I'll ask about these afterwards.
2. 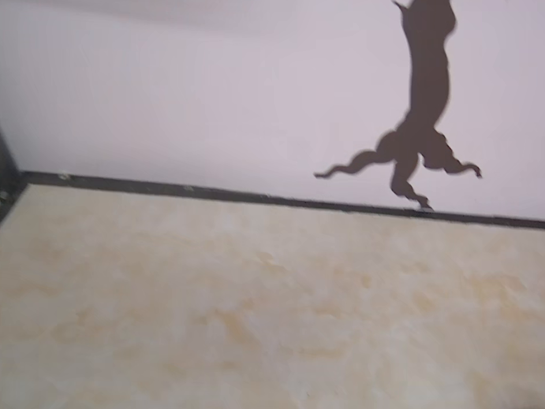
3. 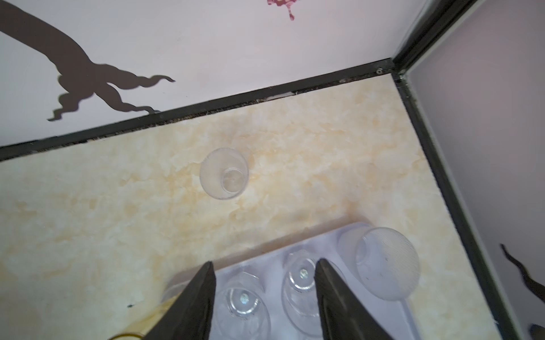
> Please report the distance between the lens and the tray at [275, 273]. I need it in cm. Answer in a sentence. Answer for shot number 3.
The distance between the lens and the tray at [275, 273] is 31.8 centimetres.
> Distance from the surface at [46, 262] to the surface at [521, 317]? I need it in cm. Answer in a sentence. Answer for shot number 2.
The surface at [521, 317] and the surface at [46, 262] sit about 58.4 centimetres from each other.
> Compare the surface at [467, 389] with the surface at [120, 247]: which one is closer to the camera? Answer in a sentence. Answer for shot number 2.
Comparing the surface at [467, 389] and the surface at [120, 247], the smaller distance from the camera belongs to the surface at [467, 389].
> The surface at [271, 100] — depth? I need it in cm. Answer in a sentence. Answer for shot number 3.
The z-distance from the camera to the surface at [271, 100] is 39.5 centimetres.
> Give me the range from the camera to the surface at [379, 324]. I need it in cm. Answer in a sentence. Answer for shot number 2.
The depth of the surface at [379, 324] is 44.2 centimetres.
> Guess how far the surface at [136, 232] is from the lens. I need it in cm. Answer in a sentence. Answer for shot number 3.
The depth of the surface at [136, 232] is 34.1 centimetres.
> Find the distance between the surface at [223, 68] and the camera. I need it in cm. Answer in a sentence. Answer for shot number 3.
The depth of the surface at [223, 68] is 36.2 centimetres.
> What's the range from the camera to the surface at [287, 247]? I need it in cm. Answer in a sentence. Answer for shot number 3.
The estimated depth of the surface at [287, 247] from the camera is 32.3 centimetres.
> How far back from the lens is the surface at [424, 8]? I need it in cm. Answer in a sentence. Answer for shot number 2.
The depth of the surface at [424, 8] is 45.3 centimetres.
